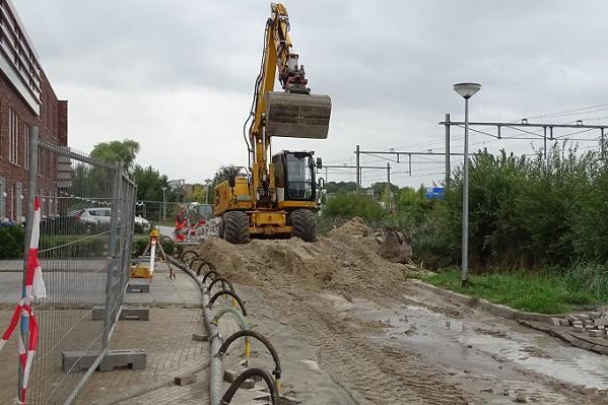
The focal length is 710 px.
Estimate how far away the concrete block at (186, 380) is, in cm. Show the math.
Edge pixels: (173, 381), (196, 377)
Real size ≈ 22.6 cm
Size in pixels = √((196 - 173)² + (381 - 377)²) = 23 px
Distance = focal length · real size / size in pixels = 710 · 22.6 / 23 = 697.7 cm
